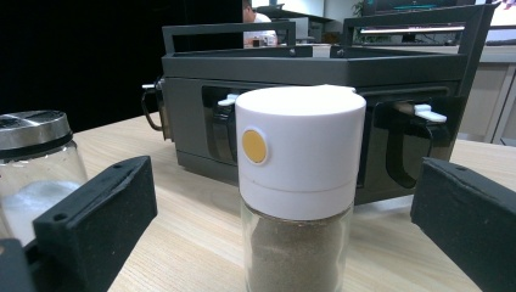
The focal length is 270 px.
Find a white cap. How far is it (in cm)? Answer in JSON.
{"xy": [299, 122], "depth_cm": 10.8}
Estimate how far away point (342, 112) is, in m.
0.110
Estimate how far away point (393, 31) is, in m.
1.906
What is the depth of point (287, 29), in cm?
49.8
